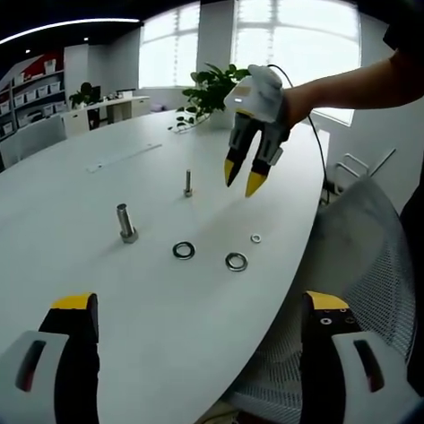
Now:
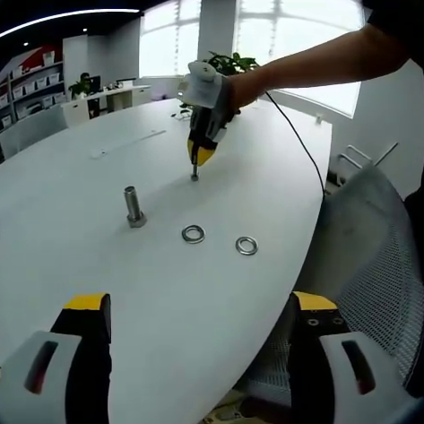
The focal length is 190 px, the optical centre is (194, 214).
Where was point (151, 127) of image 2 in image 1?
[148, 141]
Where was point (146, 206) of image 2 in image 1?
[138, 222]
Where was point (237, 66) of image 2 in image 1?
[233, 78]
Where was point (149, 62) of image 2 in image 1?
[148, 72]
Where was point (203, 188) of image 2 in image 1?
[196, 204]
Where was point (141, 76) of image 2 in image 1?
[140, 87]
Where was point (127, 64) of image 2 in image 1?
[127, 75]
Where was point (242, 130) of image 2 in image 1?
hidden
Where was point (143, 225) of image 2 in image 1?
[135, 241]
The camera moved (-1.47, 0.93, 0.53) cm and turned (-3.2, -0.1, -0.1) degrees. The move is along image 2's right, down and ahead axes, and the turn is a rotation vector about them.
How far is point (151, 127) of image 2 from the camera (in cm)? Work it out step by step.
Match in image 1: (148, 141)
Lens distortion: too large to triangulate
Estimated depth ≈ 69.1 cm
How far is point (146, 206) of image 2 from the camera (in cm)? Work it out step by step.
Match in image 1: (138, 222)
Lens distortion: small
With the camera's turn undone = (138, 222) rotated by (3.2, 0.1, 0.1) degrees = (138, 211)
Shift in x = 138 − 146 = -8 px, too small to triangulate
Estimated depth ≈ 33.5 cm
